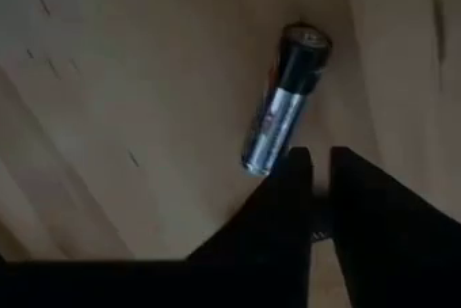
Q: Tell me the sideways distance I'd have to cover to line up with the silvery battery located at (284, 101).
A: 9 mm left
Q: How far must the end effector move forward until its tips are level with the silvery battery located at (284, 101)?
A: about 16 mm
Q: Measure how far the silvery battery located at (284, 101) sits above or below the gripper's centerline in the wrist view.
A: 11 mm up
